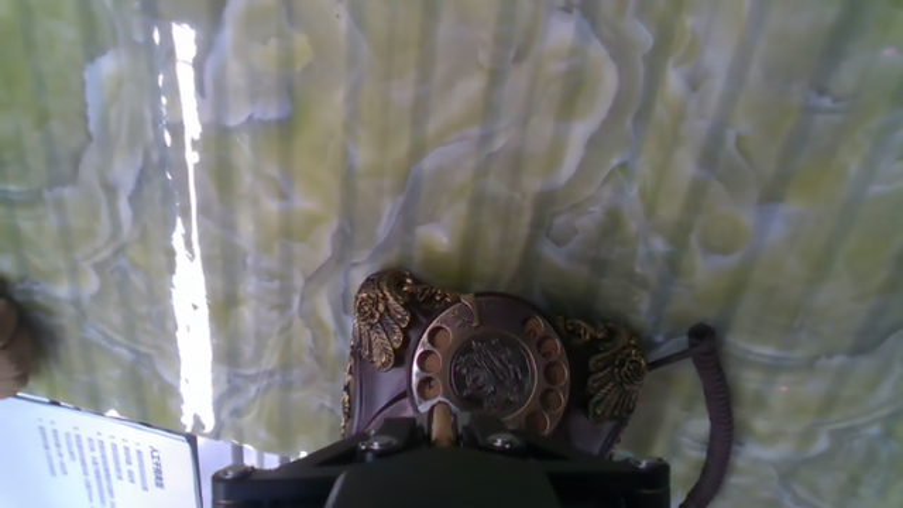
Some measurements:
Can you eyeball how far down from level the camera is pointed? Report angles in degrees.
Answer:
59
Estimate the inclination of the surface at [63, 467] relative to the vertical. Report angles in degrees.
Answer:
90
